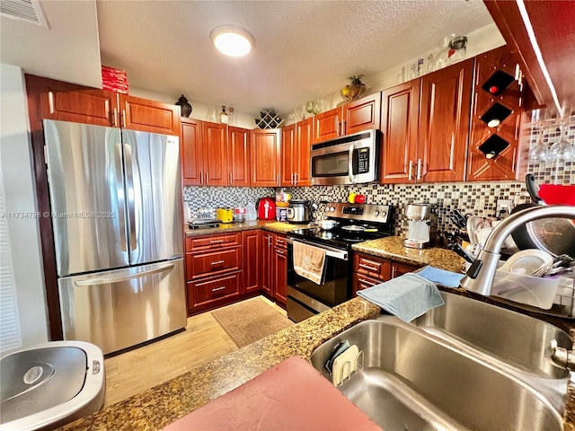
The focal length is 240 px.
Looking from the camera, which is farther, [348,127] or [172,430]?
[348,127]

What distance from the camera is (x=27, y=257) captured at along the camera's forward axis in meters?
1.65

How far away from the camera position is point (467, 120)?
1.55 metres

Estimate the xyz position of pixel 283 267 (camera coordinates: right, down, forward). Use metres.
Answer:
(-0.04, 0.57, 2.60)

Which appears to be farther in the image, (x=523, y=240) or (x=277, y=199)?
(x=277, y=199)

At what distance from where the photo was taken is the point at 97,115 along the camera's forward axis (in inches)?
76.4

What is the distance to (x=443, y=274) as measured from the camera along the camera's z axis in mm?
1059

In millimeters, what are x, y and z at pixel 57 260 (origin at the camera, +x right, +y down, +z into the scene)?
(-1666, 328, 1708)

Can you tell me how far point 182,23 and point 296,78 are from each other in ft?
3.70

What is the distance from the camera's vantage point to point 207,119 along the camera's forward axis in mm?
3074

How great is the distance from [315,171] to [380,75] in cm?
111

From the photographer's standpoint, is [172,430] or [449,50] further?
[449,50]

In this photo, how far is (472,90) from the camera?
1516mm

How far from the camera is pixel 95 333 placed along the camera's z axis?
1.84m

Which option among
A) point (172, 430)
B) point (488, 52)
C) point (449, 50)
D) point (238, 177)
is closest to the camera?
point (172, 430)

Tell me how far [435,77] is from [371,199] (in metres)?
1.14

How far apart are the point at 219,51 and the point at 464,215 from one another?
232 cm

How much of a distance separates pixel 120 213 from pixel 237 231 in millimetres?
1141

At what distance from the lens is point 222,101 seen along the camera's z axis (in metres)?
2.99

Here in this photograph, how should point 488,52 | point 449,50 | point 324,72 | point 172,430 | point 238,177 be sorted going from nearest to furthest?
point 172,430, point 488,52, point 449,50, point 324,72, point 238,177

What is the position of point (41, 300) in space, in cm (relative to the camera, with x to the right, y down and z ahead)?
(-178, 61, 171)

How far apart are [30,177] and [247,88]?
2021 millimetres

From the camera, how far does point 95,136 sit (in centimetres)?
175
